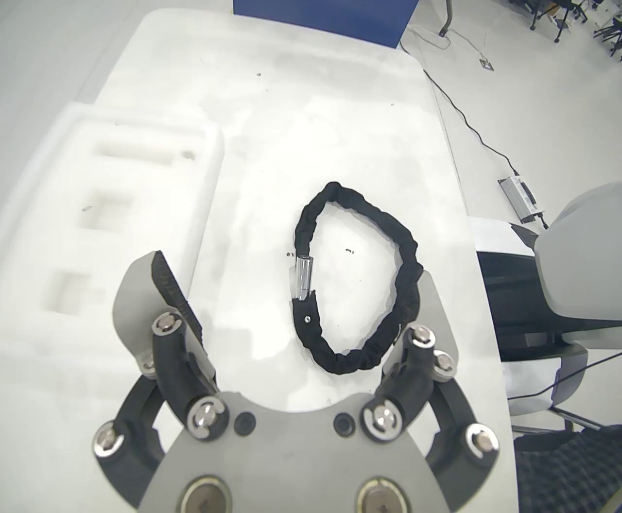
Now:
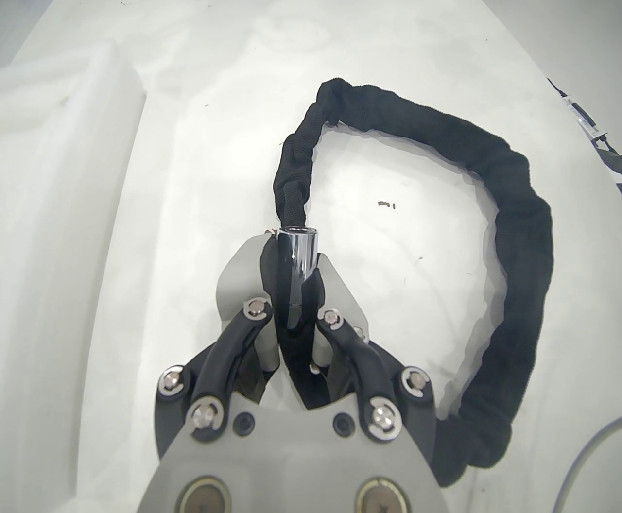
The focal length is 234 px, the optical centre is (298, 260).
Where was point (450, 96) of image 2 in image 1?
[396, 195]
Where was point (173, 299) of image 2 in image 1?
[236, 279]
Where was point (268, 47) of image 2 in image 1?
[301, 138]
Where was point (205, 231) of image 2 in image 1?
[255, 247]
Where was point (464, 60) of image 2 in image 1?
[412, 172]
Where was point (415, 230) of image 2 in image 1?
[360, 267]
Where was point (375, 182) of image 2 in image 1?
[346, 238]
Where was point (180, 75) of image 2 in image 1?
[245, 143]
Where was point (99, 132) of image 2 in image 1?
[203, 178]
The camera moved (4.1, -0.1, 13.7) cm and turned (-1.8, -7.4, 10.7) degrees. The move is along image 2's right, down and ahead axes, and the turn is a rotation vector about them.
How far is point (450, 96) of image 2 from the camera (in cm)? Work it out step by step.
Same point in image 1: (396, 195)
Lens distortion: too large to triangulate
Estimated depth: about 18.6 cm
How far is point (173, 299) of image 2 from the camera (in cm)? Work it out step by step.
Same point in image 1: (236, 279)
Lens distortion: small
Corrected for the turn = (236, 279) rotated by (1.8, 7.4, -10.7) degrees = (271, 279)
Shift in x = 271 - 173 = 98 px
Pixels from centre = 271 - 298 = -27 px
Depth = (focal length * move right - pixels from centre * move ahead) / shift = (234 * 4.1 - (-27) * 13.7) / 98 = (959.4 - (-369.9)) / 98 = 1329.3 / 98 = 13.6 cm
